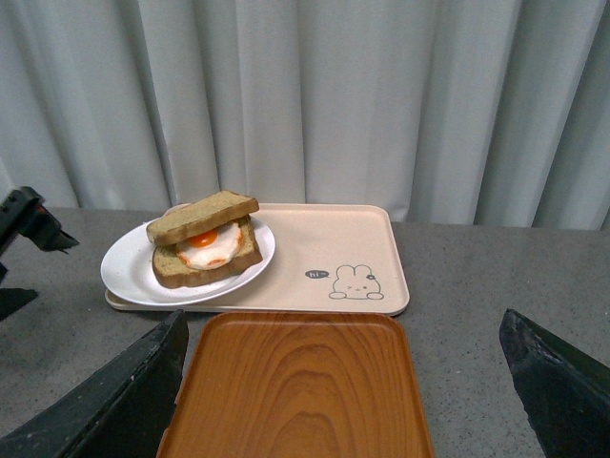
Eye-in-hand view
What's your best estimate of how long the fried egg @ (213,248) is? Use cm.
Estimated 8 centimetres.
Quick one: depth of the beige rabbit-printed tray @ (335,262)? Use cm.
54 centimetres or so.
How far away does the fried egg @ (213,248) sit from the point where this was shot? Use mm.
I'd say 497 millimetres.
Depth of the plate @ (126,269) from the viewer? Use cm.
The plate @ (126,269) sits about 50 centimetres away.
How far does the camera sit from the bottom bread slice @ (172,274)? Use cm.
47 centimetres, roughly.
